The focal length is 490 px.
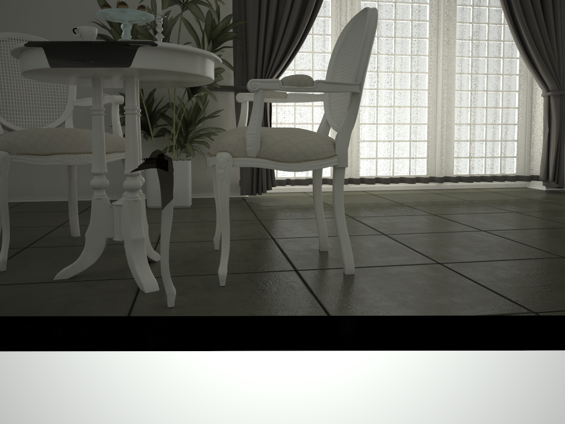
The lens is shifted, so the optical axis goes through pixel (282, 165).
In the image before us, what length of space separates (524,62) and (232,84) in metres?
2.72

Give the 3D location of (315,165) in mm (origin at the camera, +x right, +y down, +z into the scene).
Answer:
(121, -2, 1790)

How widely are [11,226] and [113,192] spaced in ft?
4.18

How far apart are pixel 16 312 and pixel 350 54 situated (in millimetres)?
1559

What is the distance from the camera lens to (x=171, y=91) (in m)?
4.19

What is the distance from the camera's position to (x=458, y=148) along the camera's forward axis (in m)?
4.56

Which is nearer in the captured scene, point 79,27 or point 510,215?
point 79,27

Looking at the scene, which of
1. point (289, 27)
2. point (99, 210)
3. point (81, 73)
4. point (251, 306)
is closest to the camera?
point (251, 306)

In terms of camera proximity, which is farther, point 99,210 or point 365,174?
point 365,174

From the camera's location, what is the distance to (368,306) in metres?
1.53

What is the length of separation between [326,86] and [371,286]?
729 millimetres

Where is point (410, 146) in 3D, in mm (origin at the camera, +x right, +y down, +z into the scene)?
(1180, -183, 4481)

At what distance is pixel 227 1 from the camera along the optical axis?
4.22 metres

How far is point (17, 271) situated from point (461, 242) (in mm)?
2010

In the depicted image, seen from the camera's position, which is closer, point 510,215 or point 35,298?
point 35,298

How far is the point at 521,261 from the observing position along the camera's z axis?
206cm

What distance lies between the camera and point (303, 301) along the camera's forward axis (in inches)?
61.7

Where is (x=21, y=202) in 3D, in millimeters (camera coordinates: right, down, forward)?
(-2119, 300, 3959)

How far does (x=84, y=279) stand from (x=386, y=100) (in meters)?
3.26

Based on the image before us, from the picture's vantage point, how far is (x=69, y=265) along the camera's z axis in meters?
1.86

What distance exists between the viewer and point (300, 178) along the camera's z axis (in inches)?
171

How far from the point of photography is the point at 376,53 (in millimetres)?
4387

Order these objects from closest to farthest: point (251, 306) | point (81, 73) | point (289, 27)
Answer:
point (251, 306) < point (81, 73) < point (289, 27)
